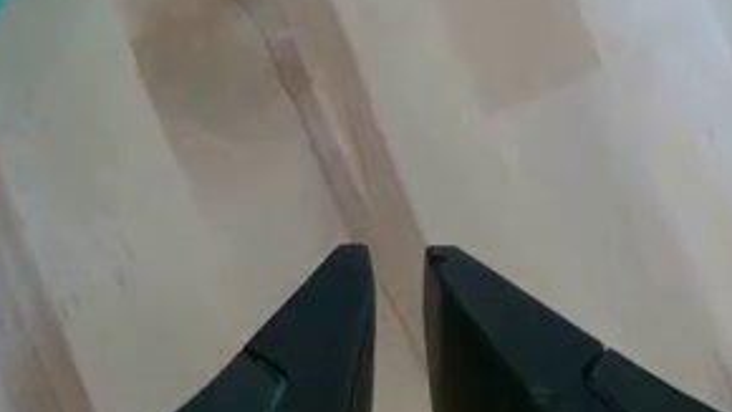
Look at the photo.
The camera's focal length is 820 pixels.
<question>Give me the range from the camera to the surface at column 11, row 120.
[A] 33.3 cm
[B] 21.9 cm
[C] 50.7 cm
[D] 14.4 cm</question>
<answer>[B] 21.9 cm</answer>
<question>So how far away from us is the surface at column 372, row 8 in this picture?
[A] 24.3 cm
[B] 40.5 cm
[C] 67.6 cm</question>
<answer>[A] 24.3 cm</answer>
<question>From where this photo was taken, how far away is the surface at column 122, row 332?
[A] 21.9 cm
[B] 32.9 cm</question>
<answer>[A] 21.9 cm</answer>
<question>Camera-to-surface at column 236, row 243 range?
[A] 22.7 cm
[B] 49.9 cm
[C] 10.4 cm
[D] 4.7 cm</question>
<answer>[A] 22.7 cm</answer>
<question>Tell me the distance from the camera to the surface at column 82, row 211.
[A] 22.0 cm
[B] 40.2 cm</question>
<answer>[A] 22.0 cm</answer>
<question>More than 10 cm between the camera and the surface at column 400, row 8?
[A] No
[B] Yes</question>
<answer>[B] Yes</answer>
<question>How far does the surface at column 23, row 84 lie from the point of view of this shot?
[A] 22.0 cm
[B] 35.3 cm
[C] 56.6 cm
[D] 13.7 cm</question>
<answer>[A] 22.0 cm</answer>
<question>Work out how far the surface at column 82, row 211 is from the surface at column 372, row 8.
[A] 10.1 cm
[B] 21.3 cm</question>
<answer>[A] 10.1 cm</answer>
